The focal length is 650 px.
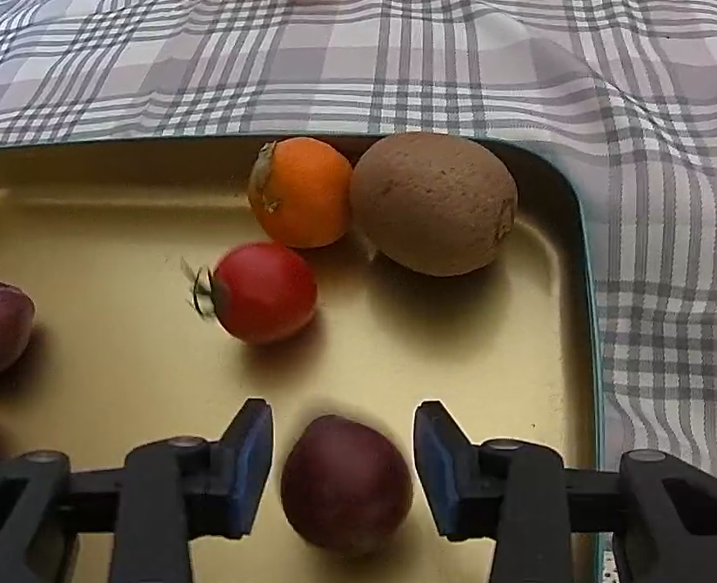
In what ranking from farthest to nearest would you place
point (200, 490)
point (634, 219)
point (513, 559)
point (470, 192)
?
point (634, 219) → point (470, 192) → point (200, 490) → point (513, 559)

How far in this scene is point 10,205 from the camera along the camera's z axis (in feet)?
0.964

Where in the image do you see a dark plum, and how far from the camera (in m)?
(345, 485), 0.137 m

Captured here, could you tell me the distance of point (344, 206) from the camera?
0.240 m

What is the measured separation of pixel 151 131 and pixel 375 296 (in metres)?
0.133

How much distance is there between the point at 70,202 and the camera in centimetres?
28.8

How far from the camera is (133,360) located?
0.780 ft

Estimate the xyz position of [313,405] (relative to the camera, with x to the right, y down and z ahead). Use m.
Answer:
(-0.015, 0.039, 0.220)

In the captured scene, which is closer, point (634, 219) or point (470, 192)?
point (470, 192)

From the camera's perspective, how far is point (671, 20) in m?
0.289

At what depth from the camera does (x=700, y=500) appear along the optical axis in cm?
7.7

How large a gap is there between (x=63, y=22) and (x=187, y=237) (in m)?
0.220

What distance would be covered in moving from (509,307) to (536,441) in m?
0.052

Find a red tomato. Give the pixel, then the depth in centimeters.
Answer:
(263, 291), 21.3 centimeters

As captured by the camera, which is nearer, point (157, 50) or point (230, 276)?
point (230, 276)

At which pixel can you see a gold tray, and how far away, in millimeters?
(155, 149), 268 millimeters

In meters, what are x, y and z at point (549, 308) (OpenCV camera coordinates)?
(0.068, 0.006, 0.226)

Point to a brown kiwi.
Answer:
(431, 201)

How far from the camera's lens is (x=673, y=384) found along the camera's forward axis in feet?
0.751

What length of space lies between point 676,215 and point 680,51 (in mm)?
107

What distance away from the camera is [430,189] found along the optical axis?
21.2 centimetres
